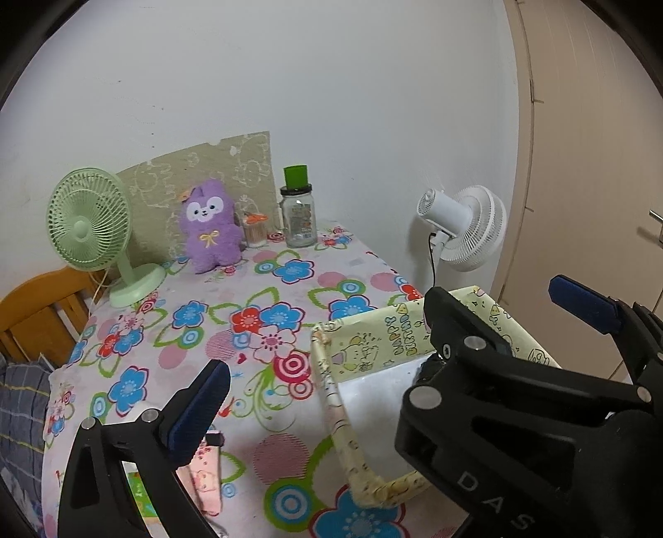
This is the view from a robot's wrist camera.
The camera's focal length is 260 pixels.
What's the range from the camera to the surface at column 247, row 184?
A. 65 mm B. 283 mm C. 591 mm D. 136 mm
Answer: C
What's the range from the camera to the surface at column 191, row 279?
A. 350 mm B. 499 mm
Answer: B
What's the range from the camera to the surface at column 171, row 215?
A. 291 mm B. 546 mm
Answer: B
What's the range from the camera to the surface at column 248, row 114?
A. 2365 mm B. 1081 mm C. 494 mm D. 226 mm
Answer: C
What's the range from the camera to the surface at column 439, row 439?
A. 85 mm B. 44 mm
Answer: B
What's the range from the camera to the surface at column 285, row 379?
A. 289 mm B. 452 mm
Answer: A
